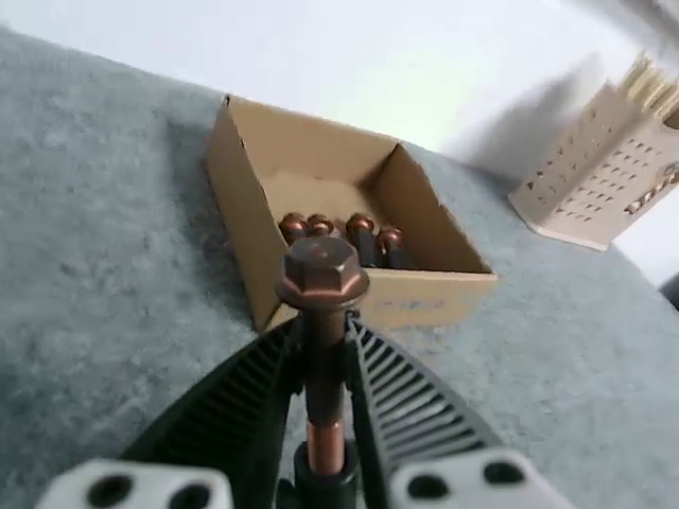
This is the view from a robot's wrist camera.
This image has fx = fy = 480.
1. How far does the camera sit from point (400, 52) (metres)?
about 0.443 m
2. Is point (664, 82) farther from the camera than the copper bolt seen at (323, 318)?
yes
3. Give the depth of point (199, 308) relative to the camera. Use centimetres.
about 25.5 cm
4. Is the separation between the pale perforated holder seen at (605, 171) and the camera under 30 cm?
no
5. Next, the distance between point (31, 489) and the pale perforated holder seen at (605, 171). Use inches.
about 20.5 in
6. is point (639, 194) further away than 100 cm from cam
no
